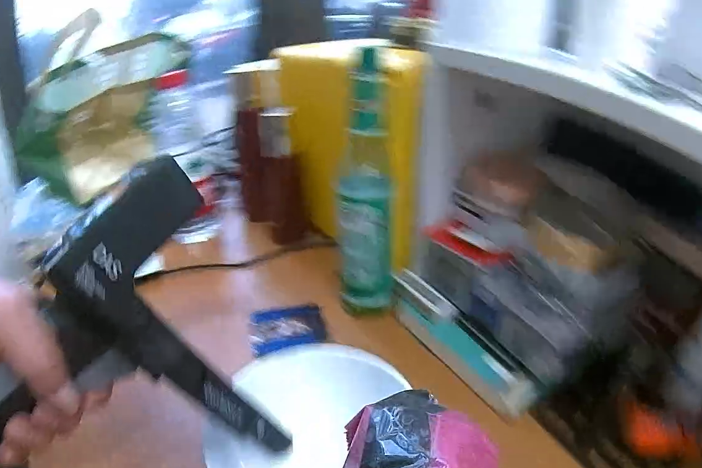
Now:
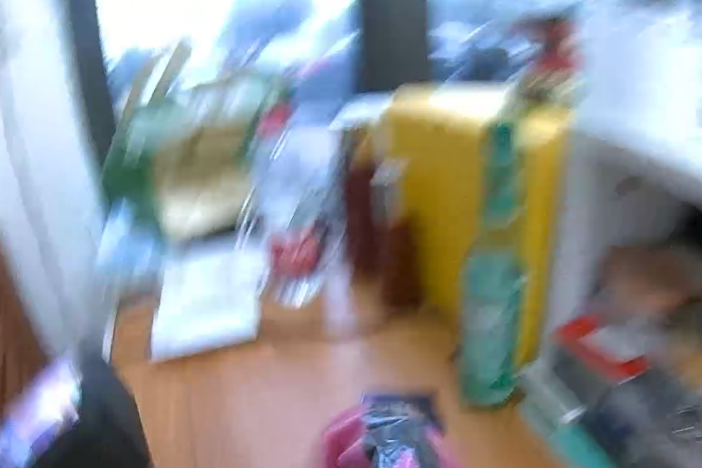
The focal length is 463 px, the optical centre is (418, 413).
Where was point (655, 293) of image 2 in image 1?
[511, 192]
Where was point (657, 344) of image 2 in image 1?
[517, 235]
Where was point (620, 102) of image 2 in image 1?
[474, 29]
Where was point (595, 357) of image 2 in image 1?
[461, 252]
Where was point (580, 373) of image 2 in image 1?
[449, 269]
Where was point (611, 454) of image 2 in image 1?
[485, 342]
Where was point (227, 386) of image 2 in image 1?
hidden
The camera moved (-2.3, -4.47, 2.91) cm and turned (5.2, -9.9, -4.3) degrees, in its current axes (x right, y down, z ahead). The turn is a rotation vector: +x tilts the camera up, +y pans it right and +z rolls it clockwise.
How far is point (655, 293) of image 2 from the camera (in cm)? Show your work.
In image 1: (511, 192)
Lens distortion: too large to triangulate
Depth by eye ~ 24.9 cm
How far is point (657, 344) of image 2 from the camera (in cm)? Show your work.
In image 1: (517, 235)
Lens distortion: too large to triangulate
Depth by eye ~ 25.4 cm
